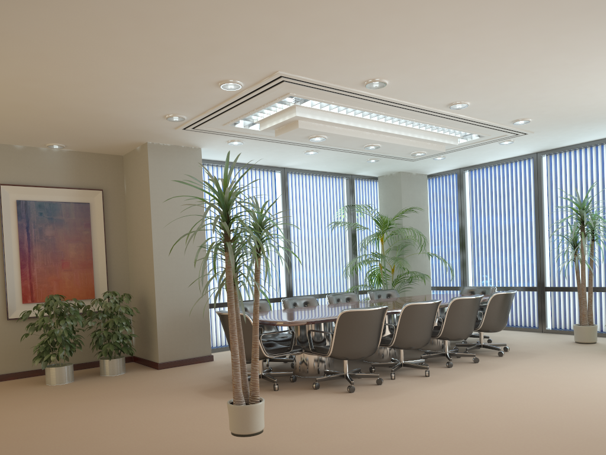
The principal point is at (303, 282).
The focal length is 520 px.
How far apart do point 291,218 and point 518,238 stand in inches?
159

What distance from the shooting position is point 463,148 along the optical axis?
8127 mm

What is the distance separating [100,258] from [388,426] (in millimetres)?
5064

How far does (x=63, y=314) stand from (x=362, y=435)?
420 centimetres

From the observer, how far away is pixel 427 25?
387 cm

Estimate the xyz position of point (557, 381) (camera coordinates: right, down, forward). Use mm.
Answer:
(2628, 1014, 5395)

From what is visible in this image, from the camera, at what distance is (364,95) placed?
5.40m

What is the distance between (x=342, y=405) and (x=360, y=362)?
214 cm

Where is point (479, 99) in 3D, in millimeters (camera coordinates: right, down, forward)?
(1942, -2013, 5738)

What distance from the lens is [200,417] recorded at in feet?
15.1

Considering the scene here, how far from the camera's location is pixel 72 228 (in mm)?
7189

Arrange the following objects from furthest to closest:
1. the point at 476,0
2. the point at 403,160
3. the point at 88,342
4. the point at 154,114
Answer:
the point at 403,160 > the point at 88,342 > the point at 154,114 > the point at 476,0

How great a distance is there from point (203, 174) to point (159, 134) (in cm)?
178

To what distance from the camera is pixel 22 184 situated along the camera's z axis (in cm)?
685

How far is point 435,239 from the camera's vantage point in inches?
420

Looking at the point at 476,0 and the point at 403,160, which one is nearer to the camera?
the point at 476,0

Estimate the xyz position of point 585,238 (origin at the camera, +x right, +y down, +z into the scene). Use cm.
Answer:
(405, -64, 749)

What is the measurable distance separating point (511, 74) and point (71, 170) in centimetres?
567

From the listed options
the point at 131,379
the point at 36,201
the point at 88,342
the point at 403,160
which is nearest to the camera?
the point at 131,379

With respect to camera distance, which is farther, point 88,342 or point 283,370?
point 88,342

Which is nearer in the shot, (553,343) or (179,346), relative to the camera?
(179,346)

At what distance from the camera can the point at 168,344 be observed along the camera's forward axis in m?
7.10

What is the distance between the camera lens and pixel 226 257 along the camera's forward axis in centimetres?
338
